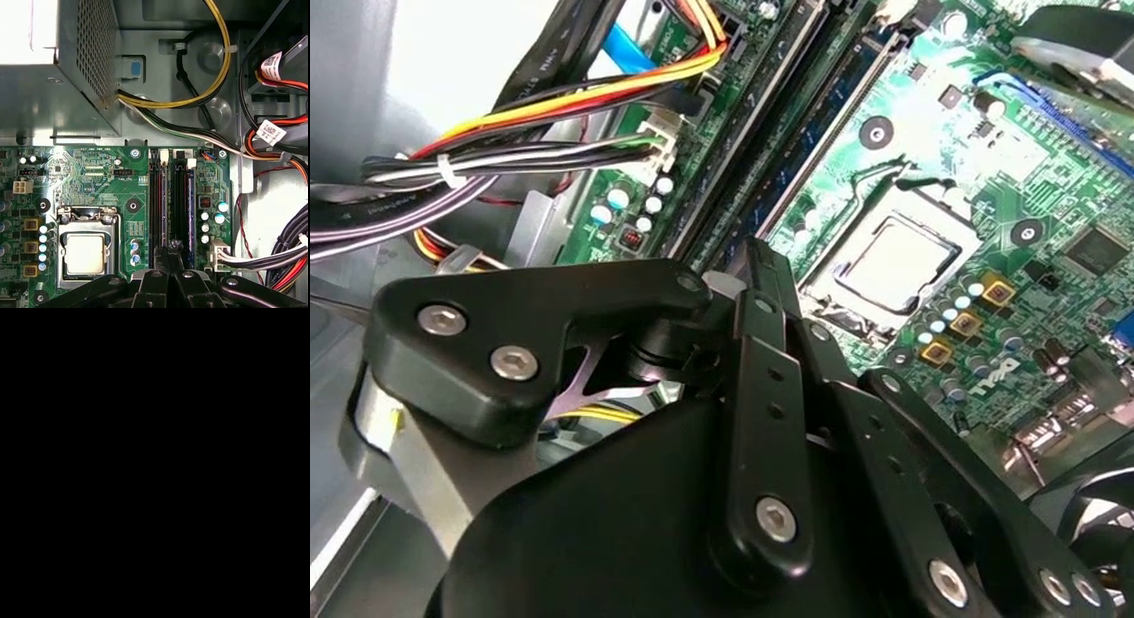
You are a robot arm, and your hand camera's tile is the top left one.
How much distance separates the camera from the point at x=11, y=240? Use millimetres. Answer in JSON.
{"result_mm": 208}
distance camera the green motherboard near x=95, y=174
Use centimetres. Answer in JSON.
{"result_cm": 21.3}
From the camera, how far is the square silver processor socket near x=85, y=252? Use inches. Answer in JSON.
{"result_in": 8.0}
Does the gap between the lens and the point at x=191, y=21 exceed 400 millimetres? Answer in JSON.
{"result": false}
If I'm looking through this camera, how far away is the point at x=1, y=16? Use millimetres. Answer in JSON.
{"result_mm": 74}
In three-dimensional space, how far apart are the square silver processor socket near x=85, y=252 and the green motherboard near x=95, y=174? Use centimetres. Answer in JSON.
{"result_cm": 6.3}
